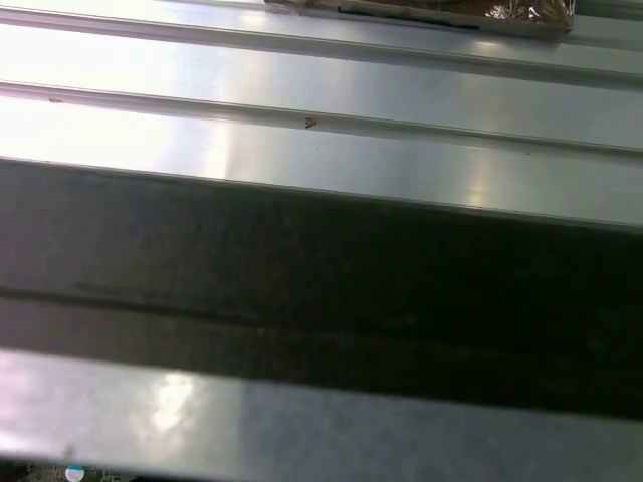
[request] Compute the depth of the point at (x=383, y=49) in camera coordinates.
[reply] ~20.8 cm
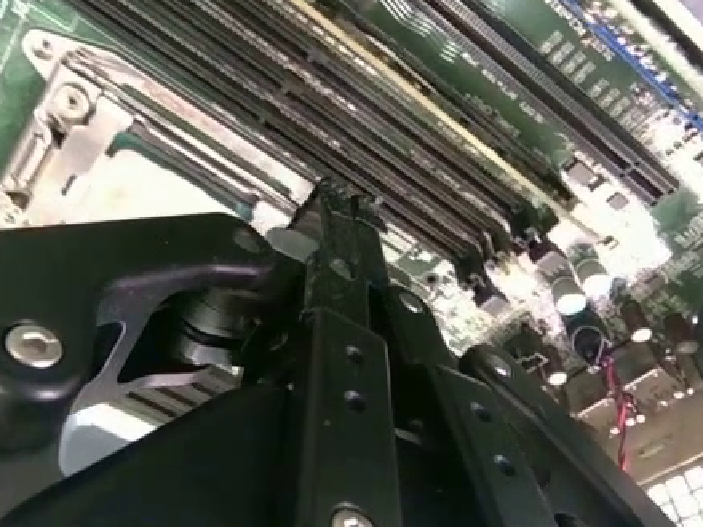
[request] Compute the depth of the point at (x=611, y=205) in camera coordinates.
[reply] ~18.0 cm
